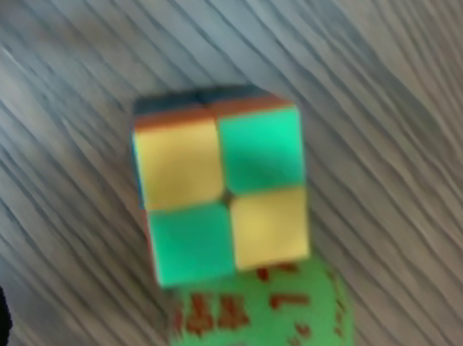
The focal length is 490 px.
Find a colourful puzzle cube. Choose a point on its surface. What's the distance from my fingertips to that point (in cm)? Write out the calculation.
Where the fingertips would meet: pixel (233, 315), depth ≈ 9.5 cm
Colourful puzzle cube: pixel (216, 135), depth ≈ 14.2 cm
Forward = object depth − fingertip depth = 14.2 − 9.5 = 4.7 cm
Right of the fingertips ≈ -0.5 cm
Down from the fingertips ≈ -3.4 cm
Total distance = √(forward² + right² + down²) = √(4.7² + (-0.5)² + (-3.4)²) = 5.8 cm
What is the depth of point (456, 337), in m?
0.24
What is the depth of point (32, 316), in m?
0.20
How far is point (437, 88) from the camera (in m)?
0.21
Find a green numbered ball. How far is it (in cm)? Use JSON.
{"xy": [263, 320], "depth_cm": 14.9}
